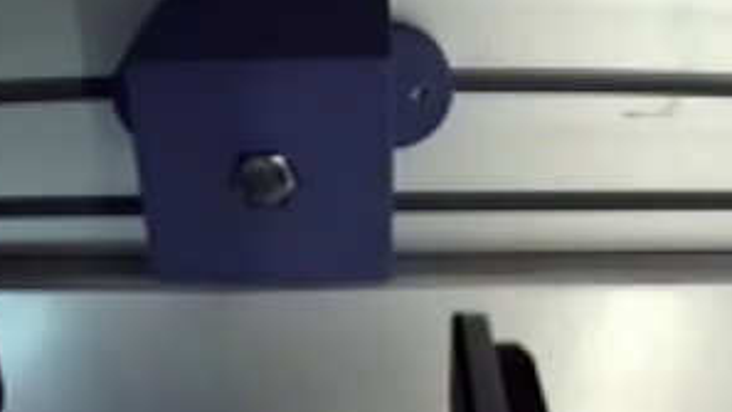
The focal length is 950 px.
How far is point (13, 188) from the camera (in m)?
0.349
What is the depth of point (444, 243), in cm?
36.9
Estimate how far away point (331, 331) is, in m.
0.377
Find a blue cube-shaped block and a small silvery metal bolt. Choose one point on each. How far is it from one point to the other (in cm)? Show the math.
Blue cube-shaped block: at (255, 67), depth ≈ 25.4 cm
Small silvery metal bolt: at (267, 181), depth ≈ 27.1 cm
Offset in the image plane ≈ 3.0 cm
Depth offset = 27.1 − 25.4 = 1.7 cm
Distance = √(offset in the image plane² + depth offset²) = √(3.0² + 1.7²) = 3.4 cm
